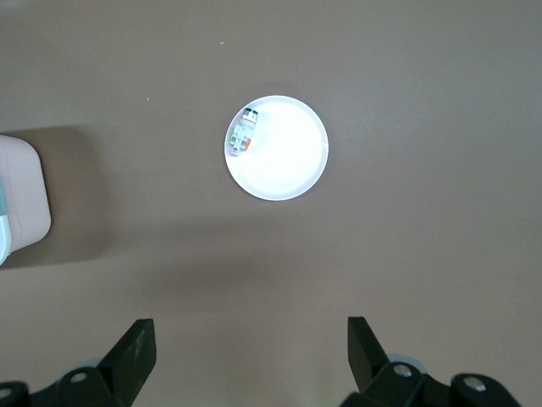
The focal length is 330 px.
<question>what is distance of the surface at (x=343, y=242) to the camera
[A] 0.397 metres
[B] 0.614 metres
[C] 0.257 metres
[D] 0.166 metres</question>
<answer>[B] 0.614 metres</answer>
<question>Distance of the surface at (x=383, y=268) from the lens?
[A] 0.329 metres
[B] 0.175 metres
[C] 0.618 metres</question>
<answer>[C] 0.618 metres</answer>
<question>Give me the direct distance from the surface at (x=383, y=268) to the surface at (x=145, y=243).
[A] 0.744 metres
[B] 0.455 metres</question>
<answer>[B] 0.455 metres</answer>
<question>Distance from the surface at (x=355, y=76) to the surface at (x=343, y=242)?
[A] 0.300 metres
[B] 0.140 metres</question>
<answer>[A] 0.300 metres</answer>
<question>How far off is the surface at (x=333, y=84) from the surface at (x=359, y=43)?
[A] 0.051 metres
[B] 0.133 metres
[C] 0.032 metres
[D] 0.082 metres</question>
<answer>[D] 0.082 metres</answer>
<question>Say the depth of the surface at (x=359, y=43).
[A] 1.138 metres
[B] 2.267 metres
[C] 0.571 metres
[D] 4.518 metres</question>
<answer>[C] 0.571 metres</answer>
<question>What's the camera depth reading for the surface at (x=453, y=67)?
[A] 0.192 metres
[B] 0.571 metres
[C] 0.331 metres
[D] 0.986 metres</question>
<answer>[B] 0.571 metres</answer>
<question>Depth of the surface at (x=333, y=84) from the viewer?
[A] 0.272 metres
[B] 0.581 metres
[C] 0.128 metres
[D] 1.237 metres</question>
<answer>[B] 0.581 metres</answer>
